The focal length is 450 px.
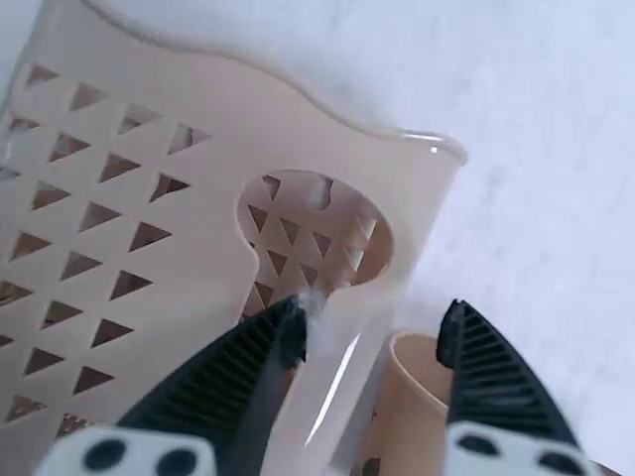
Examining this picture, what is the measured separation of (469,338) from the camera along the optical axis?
11.3cm

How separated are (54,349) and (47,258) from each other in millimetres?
32

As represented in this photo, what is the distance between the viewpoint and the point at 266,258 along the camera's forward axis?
0.581 ft

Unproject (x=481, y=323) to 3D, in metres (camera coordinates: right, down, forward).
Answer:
(0.041, 0.023, 0.119)

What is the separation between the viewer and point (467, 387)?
9.5cm

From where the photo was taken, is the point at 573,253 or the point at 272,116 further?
the point at 573,253

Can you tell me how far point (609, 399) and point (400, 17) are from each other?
208mm

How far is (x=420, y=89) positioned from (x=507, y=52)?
4.3cm

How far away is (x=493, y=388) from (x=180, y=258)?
0.108 metres

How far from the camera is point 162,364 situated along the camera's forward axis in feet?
0.511

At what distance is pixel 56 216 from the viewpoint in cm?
15.5

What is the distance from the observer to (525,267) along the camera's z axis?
0.213m

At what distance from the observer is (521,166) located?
208mm

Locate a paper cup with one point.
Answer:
[417,398]

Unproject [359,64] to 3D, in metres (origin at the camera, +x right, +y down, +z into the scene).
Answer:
(0.015, -0.078, 0.202)

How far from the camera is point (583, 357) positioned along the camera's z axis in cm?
21.8
